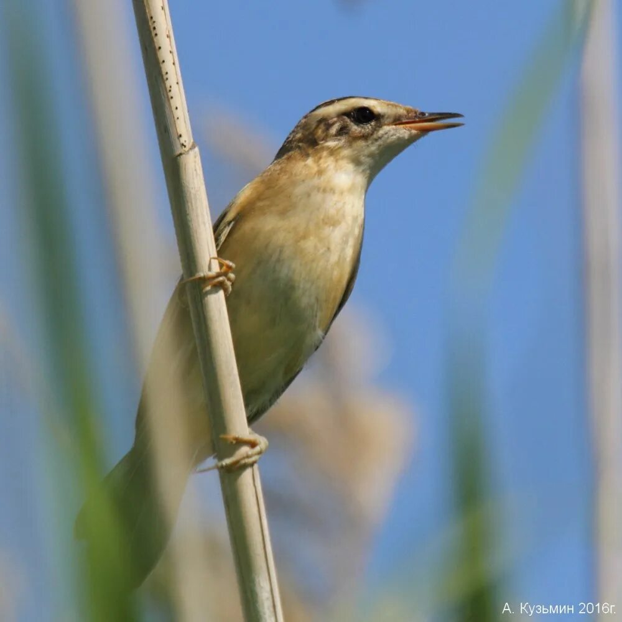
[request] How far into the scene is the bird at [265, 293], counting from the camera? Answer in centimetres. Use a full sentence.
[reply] In this image, the depth of the bird at [265, 293] is roughly 30.0 cm.
